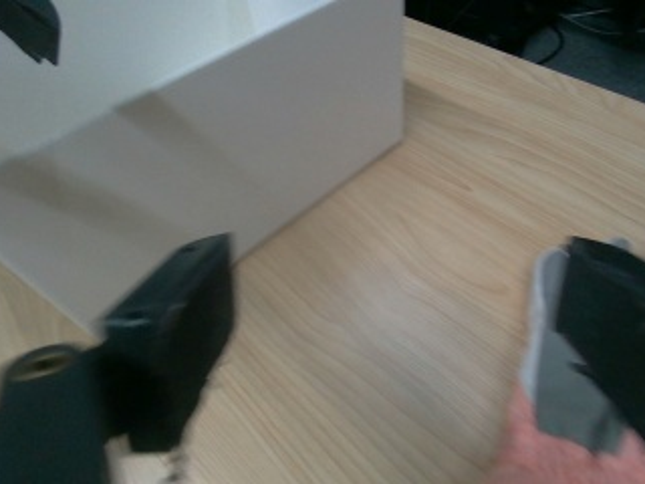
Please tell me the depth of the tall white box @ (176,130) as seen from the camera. about 23.5 centimeters
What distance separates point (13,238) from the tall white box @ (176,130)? about 9.2 centimeters
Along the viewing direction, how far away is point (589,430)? about 18.6 centimeters
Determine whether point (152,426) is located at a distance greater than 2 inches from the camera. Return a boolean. true
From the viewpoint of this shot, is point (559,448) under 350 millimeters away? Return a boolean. true
